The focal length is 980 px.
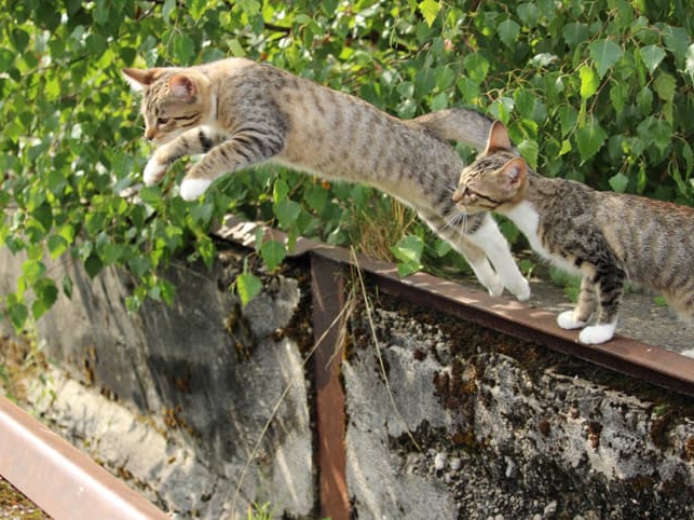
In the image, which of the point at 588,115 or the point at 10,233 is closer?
the point at 588,115

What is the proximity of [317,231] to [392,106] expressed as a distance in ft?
2.90

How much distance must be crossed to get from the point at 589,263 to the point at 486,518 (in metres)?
1.10

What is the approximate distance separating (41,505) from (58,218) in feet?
12.7

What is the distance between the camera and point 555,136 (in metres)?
4.35

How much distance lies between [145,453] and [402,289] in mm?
2358

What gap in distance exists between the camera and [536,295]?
15.1 ft

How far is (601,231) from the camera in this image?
3661 mm

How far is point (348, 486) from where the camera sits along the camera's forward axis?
15.2ft

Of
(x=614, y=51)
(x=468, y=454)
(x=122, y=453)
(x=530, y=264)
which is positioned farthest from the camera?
(x=122, y=453)

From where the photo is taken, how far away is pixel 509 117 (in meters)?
3.90

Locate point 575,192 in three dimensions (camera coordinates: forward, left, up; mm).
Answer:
(3788, -881, 260)

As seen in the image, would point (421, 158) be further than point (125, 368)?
No

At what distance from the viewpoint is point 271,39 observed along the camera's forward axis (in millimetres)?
4937

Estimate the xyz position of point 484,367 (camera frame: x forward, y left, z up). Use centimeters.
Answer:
(386, -54, -42)

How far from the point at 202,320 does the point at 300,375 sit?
880 mm

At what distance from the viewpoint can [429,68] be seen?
13.2 feet

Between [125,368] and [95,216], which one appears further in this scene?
[125,368]

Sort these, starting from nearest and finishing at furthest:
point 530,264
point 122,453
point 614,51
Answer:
point 614,51 → point 530,264 → point 122,453

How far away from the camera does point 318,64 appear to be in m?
4.66

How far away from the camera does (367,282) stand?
4488 millimetres

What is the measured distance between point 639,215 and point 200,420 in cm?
290

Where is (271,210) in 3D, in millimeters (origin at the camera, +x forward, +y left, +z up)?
(5285, 406, 264)
